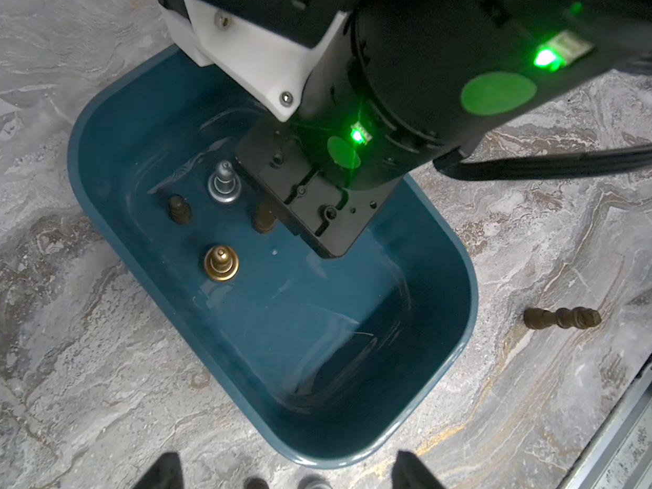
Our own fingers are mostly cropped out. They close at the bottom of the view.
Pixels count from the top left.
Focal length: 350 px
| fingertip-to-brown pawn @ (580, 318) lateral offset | 8.2 in right |
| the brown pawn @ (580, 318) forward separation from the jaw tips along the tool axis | 5.9 in |
